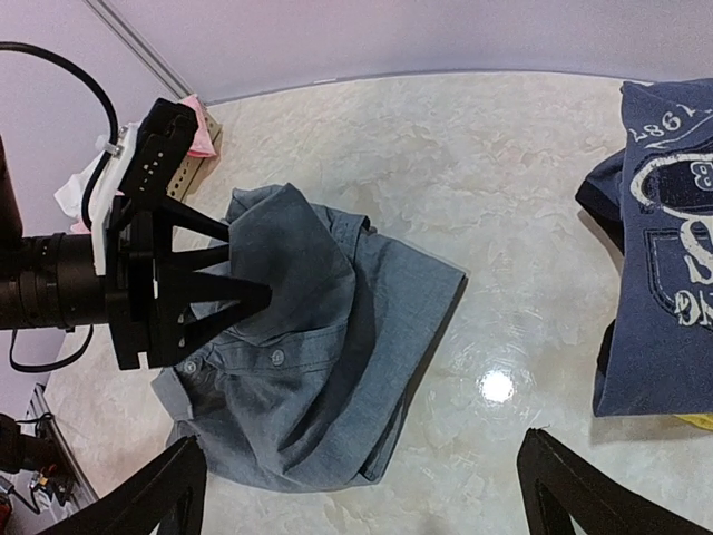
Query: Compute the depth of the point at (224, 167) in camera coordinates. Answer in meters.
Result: The camera is 0.564 m from the point at (224, 167).
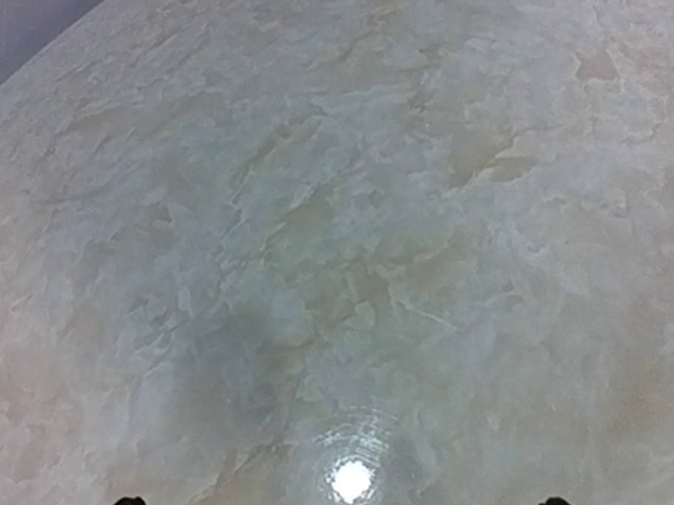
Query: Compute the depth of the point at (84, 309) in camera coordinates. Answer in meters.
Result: The camera is 0.251 m from the point at (84, 309).
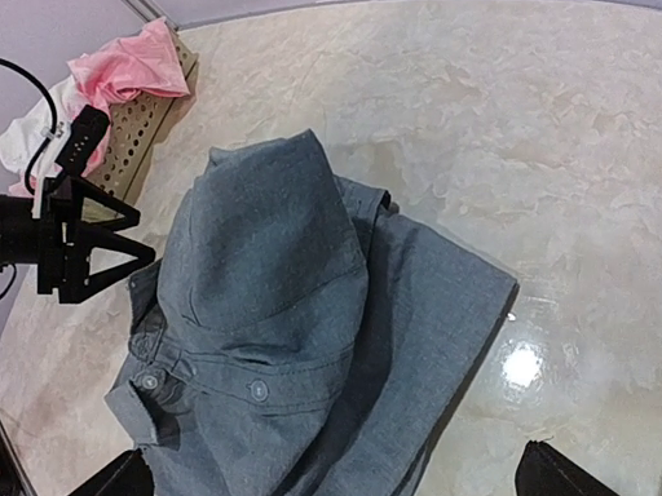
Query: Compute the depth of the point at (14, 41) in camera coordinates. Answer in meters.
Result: The camera is 0.535 m from the point at (14, 41).
